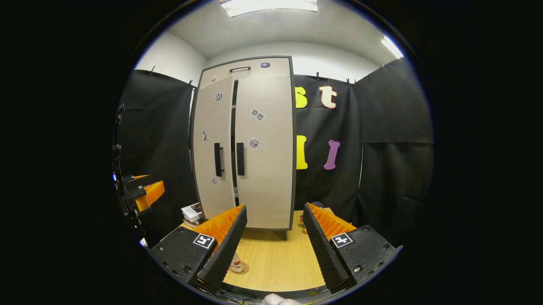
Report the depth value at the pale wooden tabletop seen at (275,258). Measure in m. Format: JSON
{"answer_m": 0.522}

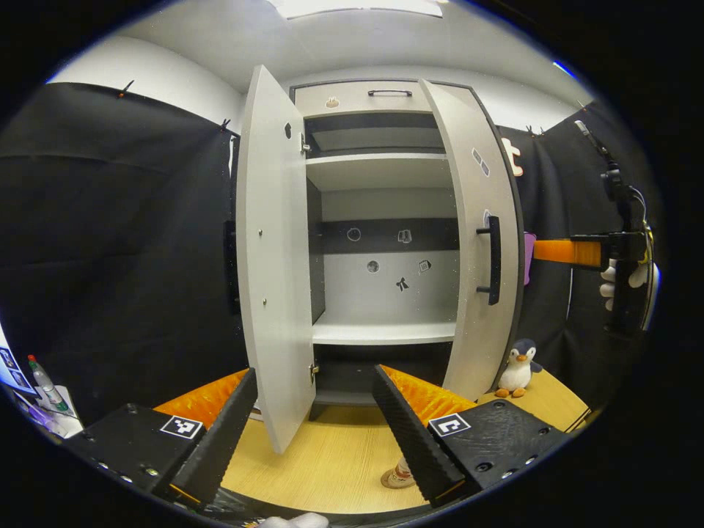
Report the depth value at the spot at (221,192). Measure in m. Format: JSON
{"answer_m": 0.956}

